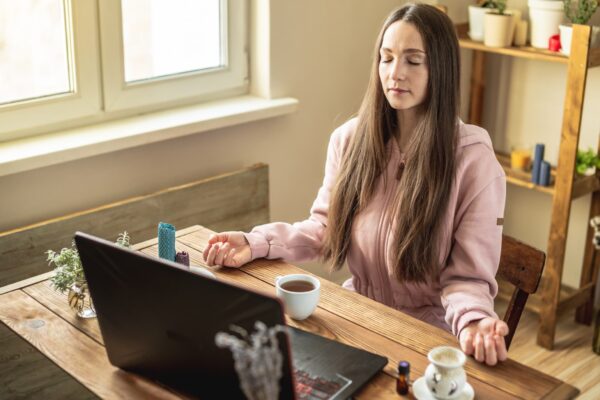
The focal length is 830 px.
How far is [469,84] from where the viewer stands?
3.47m

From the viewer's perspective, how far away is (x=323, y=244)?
6.64ft

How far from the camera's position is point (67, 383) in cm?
266

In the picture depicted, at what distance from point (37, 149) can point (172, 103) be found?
566 mm

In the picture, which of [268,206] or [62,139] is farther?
[268,206]

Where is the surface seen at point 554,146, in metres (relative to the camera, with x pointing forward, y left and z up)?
(3.30, -1.01, 0.21)

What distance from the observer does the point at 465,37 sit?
3258 mm

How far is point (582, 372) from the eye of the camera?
9.65ft

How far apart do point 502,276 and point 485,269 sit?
0.61 feet

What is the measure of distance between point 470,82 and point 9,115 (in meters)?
1.90

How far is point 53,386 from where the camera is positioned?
2658 mm

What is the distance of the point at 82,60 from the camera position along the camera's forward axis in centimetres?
252

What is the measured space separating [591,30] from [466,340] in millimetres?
1579

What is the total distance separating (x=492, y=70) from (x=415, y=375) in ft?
7.41

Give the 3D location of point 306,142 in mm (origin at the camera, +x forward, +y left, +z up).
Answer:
(3158, -25, 219)

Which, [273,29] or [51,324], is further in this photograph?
[273,29]

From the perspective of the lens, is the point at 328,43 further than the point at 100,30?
Yes

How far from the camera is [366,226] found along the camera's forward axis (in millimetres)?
1956

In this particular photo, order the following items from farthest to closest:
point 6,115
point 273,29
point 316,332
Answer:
point 273,29, point 6,115, point 316,332

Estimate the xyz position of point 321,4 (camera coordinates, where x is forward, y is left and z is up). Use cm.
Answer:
(301, -8, 71)

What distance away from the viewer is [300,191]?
3203 mm

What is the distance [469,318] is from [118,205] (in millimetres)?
1309

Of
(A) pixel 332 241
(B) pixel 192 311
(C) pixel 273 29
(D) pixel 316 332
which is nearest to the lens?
(B) pixel 192 311
